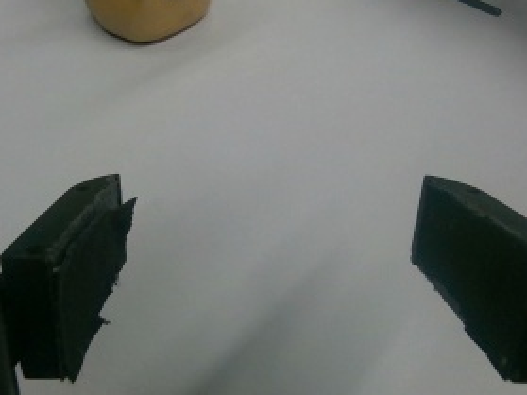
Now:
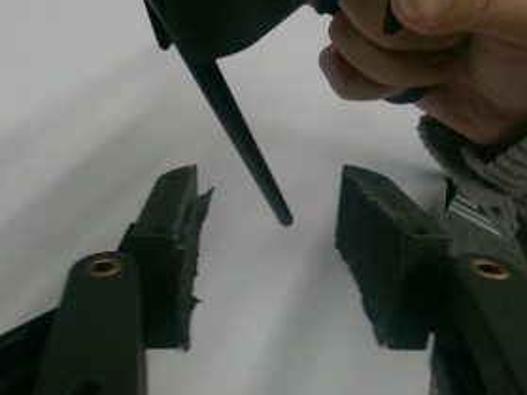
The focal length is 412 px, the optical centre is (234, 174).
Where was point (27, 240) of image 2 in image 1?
[283, 68]
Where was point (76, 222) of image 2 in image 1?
[317, 63]
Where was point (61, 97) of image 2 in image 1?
out of view
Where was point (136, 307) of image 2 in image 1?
on the gripper
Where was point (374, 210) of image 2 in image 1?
on the gripper
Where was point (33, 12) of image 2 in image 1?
out of view
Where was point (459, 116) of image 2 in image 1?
out of view
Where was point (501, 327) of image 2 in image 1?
on the gripper
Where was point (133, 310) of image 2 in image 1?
on the gripper
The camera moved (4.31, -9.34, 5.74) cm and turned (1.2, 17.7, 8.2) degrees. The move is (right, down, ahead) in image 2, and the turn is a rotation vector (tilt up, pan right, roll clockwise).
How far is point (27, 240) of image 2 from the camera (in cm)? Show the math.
Match in image 1: (283, 68)
Lens distortion: small
Corrected for the turn = (283, 68) rotated by (-1.2, -17.7, -8.2) degrees = (140, 79)
Shift in y = 79 − 240 = -161 px
Pixels from centre = 79 − 174 = -95 px
Depth = (focal length × move down − pixels from centre × move ahead) / shift = (412 × (-9.34) − (-95) × 5.74) / (-161) = (-3848.08 − (-545.3)) / (-161) = -3302.78 / (-161) = 20.5 cm
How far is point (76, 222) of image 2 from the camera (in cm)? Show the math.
Match in image 1: (317, 63)
Lens distortion: small
Corrected for the turn = (317, 63) rotated by (-1.2, -17.7, -8.2) degrees = (173, 72)
Shift in y = 72 − 222 = -150 px
Pixels from centre = 72 − 174 = -102 px
Depth = (focal length × move down − pixels from centre × move ahead) / shift = (412 × (-9.34) − (-102) × 5.74) / (-150) = (-3848.08 − (-585.48)) / (-150) = -3262.6 / (-150) = 21.8 cm
